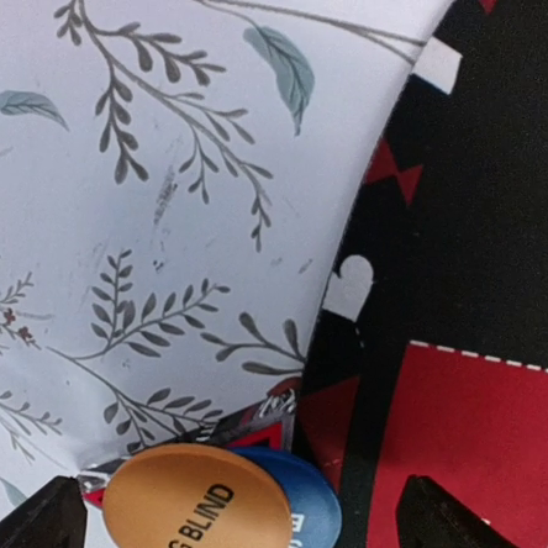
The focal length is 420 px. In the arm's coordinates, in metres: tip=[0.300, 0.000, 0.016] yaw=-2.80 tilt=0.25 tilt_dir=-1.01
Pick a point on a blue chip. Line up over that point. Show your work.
Blue chip: pixel (311, 496)
Where the gripper would land: (241, 503)
Gap right in the image ≈ 0.016 m
Gap up in the image ≈ 0.002 m
Image right, in the arm's axes = (cos(yaw), sin(yaw)) = (cos(-2.80), sin(-2.80)) = (-0.942, -0.335)
Image up, in the arm's axes = (-sin(yaw), cos(yaw)) = (0.335, -0.942)
Move = gap right · image right + gap up · image up = 0.016 · (-0.942, -0.335) + 0.002 · (0.335, -0.942) = (-0.014, -0.007) m
New position = tip + move = (0.300, 0.000) + (-0.014, -0.007) = (0.286, -0.007) m
Distance to move = √((-0.014)² + (-0.007)²) = 0.016 m
Lined up already (within 0.02 m)? 0.016 < 0.02, so yes
